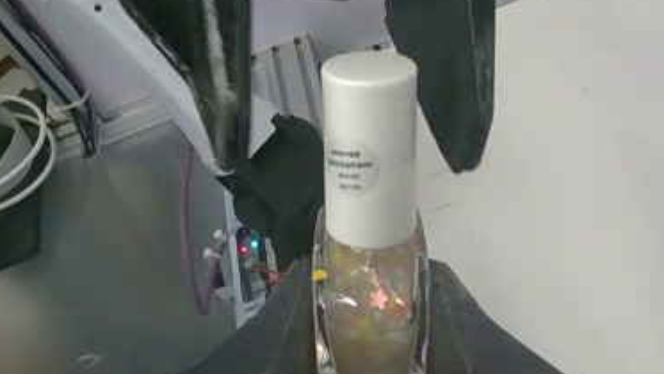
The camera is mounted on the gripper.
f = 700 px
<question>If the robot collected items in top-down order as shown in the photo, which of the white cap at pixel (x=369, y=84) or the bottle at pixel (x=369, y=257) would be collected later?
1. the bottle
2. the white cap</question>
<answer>1</answer>
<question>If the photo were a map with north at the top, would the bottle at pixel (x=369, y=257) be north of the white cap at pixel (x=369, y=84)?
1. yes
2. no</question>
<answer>2</answer>
